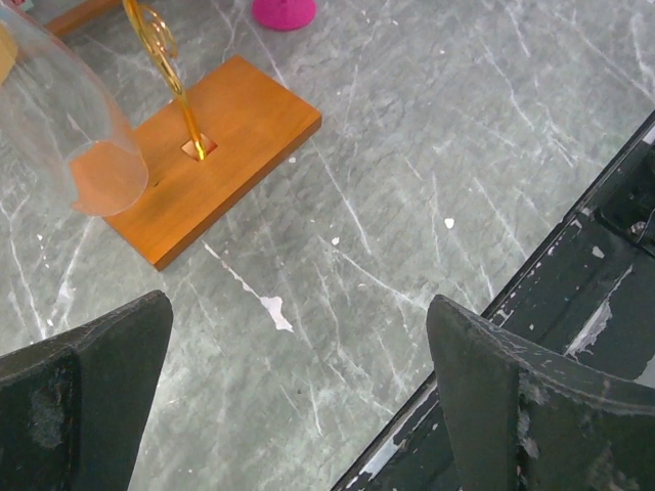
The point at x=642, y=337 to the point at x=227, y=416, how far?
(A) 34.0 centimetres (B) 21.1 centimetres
A
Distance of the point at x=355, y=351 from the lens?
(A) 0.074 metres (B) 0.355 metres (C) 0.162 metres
B
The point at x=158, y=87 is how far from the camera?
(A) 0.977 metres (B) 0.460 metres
B
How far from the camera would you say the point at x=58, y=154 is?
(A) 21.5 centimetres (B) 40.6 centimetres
A
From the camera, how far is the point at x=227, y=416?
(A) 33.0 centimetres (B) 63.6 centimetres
A
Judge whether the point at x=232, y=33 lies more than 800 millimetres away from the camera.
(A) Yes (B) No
B
